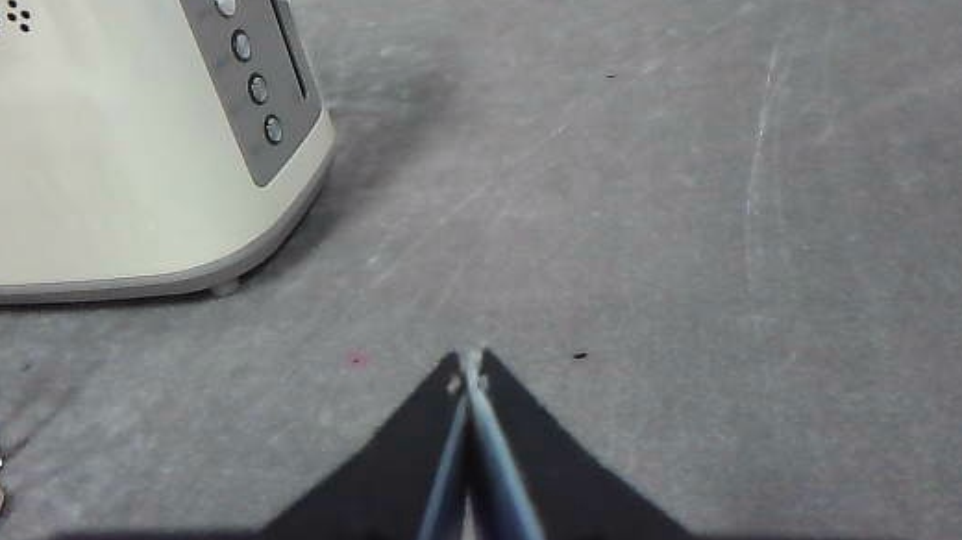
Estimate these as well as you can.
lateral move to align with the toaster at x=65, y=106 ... left 15.9 cm
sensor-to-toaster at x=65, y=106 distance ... 32.8 cm
